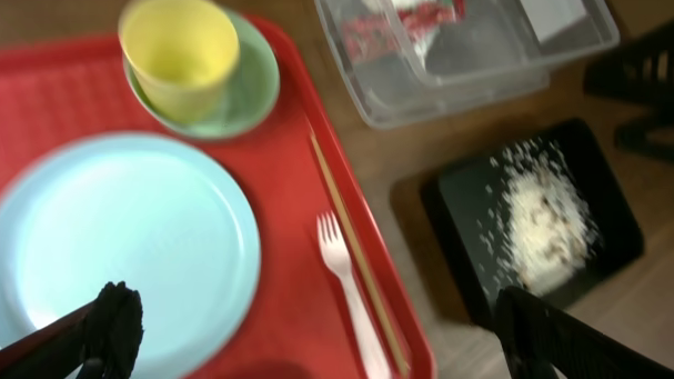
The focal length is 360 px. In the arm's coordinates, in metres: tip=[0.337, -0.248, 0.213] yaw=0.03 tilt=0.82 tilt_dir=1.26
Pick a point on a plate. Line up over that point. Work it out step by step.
Plate: at (119, 246)
Where the gripper would land: (228, 296)
Error right in the picture ≈ -0.085 m
Error up in the picture ≈ 0.037 m
Picture right, in the arm's axes = (cos(yaw), sin(yaw)) = (cos(0.03), sin(0.03)) = (1.000, 0.030)
Picture up, in the arm's axes = (-sin(yaw), cos(yaw)) = (-0.030, 1.000)
Move = error right × picture right + error up × picture up = -0.085 × (1.000, 0.030) + 0.037 × (-0.030, 1.000) = (-0.086, 0.034) m
Goal = tip + move = (0.337, -0.248) + (-0.086, 0.034) = (0.251, -0.214) m
Length of the move = √((-0.086)² + 0.034²) = 0.092 m
Lined up to begin with (within 0.02 m)? 0.092 ≥ 0.02, so no
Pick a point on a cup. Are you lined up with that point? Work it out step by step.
Cup: at (180, 40)
Where the gripper would land: (228, 296)
Error right in the picture ≈ -0.057 m
Error up in the picture ≈ 0.188 m
Picture right, in the arm's axes = (cos(yaw), sin(yaw)) = (cos(0.03), sin(0.03)) = (1.000, 0.030)
Picture up, in the arm's axes = (-sin(yaw), cos(yaw)) = (-0.030, 1.000)
Move = error right × picture right + error up × picture up = -0.057 × (1.000, 0.030) + 0.188 × (-0.030, 1.000) = (-0.063, 0.186) m
Goal = tip + move = (0.337, -0.248) + (-0.063, 0.186) = (0.274, -0.062) m
Length of the move = √((-0.063)² + 0.186²) = 0.196 m
Lined up (within 0.02 m)? 0.196 ≥ 0.02, so no
